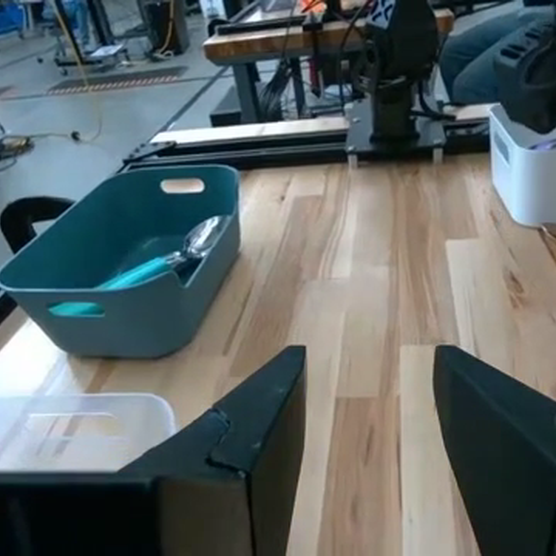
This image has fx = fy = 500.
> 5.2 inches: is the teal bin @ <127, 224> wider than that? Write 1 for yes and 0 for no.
1
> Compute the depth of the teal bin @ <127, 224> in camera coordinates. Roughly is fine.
Roughly 0.52 meters
